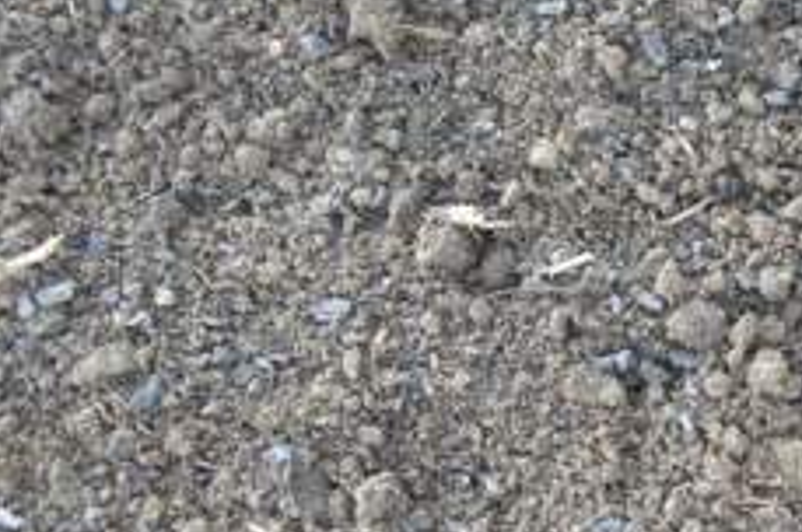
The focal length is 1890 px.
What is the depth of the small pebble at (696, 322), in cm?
75.0
